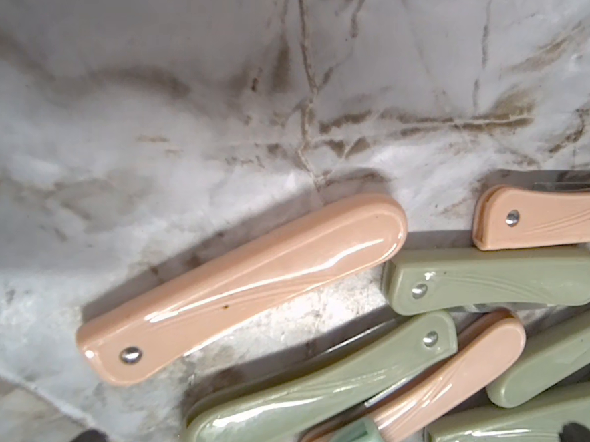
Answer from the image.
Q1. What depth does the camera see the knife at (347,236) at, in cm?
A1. ~14 cm.

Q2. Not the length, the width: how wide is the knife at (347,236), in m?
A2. ~0.02 m.

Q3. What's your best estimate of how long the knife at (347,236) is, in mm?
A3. ~96 mm.

